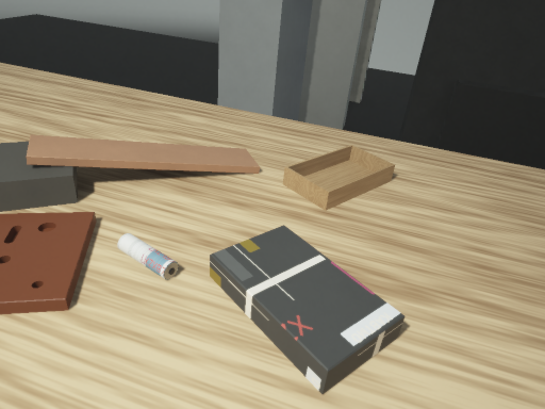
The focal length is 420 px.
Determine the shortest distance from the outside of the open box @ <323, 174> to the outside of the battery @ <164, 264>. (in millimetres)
154 mm

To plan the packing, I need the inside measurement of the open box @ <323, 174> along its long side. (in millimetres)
102 mm

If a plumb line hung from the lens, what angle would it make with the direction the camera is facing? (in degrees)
58°

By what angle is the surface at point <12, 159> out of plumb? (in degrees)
90°

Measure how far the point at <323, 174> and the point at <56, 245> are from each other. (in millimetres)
265 mm

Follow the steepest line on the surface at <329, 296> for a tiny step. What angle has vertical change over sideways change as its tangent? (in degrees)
0°

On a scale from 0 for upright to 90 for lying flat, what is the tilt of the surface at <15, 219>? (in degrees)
90°

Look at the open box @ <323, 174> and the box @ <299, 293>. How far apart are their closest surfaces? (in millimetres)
72 mm

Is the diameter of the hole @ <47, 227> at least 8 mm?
yes

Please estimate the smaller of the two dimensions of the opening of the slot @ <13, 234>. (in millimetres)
7 mm

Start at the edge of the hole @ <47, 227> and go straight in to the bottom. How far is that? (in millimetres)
5 mm

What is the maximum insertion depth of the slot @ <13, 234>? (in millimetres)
6 mm

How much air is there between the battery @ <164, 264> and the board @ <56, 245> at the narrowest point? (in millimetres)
23 mm

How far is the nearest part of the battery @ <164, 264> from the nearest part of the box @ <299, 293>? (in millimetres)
23 mm

